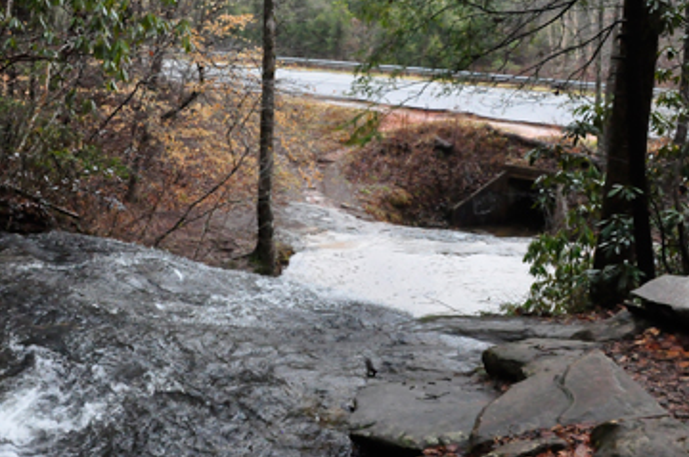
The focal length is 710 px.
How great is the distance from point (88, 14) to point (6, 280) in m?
2.95

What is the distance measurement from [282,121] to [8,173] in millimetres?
5724

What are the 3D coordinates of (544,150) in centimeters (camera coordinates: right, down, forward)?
(239, -95, 887)

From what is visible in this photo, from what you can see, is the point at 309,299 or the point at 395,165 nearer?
the point at 309,299

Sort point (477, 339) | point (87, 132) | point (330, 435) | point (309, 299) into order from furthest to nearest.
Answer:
point (87, 132) → point (309, 299) → point (477, 339) → point (330, 435)

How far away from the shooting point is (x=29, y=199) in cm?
921

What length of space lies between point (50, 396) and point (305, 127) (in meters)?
11.4

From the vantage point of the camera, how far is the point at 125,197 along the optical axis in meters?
14.4

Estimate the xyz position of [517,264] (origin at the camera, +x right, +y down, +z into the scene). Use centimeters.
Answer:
(349, 73, 1506)

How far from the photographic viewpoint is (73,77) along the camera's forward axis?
11.5 m

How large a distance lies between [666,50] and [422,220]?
40.1ft

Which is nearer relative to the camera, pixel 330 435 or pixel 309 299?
pixel 330 435

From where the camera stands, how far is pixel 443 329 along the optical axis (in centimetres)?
762

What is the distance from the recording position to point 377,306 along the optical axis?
9340 millimetres

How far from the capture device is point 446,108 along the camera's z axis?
21780mm

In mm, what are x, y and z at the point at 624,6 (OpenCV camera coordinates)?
(2650, -2121, 7049)

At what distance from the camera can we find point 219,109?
44.5ft

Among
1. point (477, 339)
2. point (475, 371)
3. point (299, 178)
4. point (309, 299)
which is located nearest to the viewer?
point (475, 371)

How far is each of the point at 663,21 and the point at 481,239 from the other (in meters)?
11.0

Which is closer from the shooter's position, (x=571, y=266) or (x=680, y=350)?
(x=680, y=350)

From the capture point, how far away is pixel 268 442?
483 centimetres

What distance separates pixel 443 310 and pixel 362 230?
6509 mm

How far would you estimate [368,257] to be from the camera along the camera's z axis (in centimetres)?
1516
